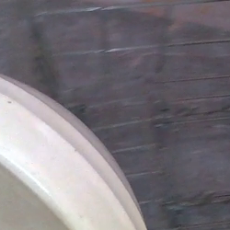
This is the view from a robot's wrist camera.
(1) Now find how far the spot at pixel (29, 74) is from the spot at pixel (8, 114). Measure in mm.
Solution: 434 mm.
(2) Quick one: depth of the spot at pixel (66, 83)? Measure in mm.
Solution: 479 mm.
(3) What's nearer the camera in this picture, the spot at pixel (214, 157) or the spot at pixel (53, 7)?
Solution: The spot at pixel (214, 157).
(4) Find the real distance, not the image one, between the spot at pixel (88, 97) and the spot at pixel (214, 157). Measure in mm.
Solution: 176 mm.
